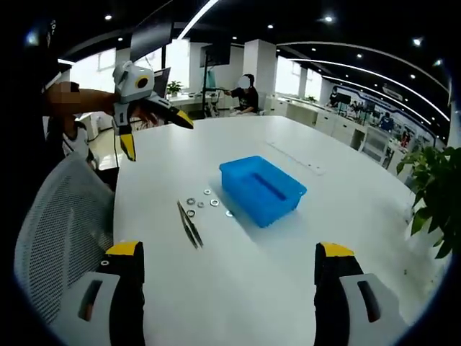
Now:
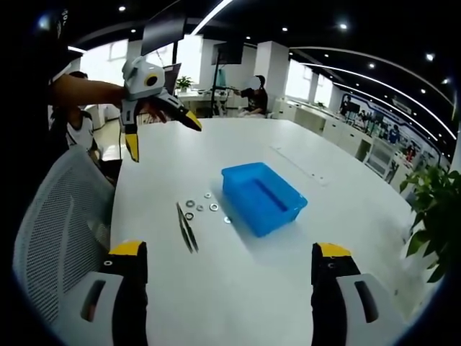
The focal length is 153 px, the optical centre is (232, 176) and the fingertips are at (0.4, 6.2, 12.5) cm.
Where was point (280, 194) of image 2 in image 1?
[279, 185]
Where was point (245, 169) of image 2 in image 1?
[242, 163]
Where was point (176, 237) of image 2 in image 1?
[180, 235]
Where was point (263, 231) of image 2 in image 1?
[265, 221]
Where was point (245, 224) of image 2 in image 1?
[247, 216]
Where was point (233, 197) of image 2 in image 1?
[232, 191]
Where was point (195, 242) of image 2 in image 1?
[199, 238]
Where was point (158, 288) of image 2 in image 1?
[159, 288]
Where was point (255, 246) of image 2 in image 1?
[258, 237]
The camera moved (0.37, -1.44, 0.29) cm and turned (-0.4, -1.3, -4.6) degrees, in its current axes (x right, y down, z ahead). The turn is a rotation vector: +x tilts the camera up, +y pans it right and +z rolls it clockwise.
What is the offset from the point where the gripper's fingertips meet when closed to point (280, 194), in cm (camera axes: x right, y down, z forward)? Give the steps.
In image 1: (279, 185)
Lens distortion: small
Without the rotation = (279, 185) rotated by (0.4, 1.3, 4.6) degrees = (282, 188)
Parallax in y = 188 − 194 = -6 px, too small to triangulate
Depth ≈ 34.8 cm
Right of the camera ≈ 11.5 cm
Down from the camera ≈ 4.5 cm
From the fingertips = (right, down, depth) − fingertips = (11.5, 4.5, 34.8) − (0.4, 6.2, 12.5) = (11.1, -1.7, 22.3) cm
Between the fingers? no
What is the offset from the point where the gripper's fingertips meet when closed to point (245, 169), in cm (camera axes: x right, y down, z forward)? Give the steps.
In image 1: (242, 163)
Lens distortion: small
Without the rotation = (242, 163) rotated by (0.4, 1.3, 4.6) degrees = (247, 163)
Parallax in y = 163 − 169 = -6 px, too small to triangulate
Depth ≈ 37.4 cm
Right of the camera = (x − centre x) × depth ÷ focal length = (245 − 232) × 37.4 ÷ 153 = 3.2 cm
Down from the camera = (y − centre y) × depth ÷ focal length = (169 − 176) × 37.4 ÷ 153 = -1.7 cm
From the fingertips = (right, down, depth) − fingertips = (3.2, -1.7, 37.4) − (0.4, 6.2, 12.5) = (2.8, -7.9, 24.9) cm
Between the fingers? no
